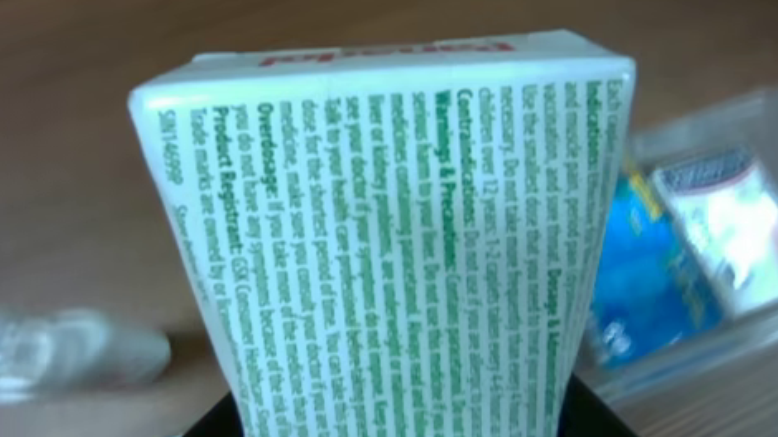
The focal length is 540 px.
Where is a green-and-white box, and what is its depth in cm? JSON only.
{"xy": [386, 176], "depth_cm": 5.6}
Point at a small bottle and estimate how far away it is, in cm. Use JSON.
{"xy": [17, 356], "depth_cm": 23.7}
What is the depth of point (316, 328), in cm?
6.1
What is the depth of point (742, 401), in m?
0.36
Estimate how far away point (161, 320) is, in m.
0.36
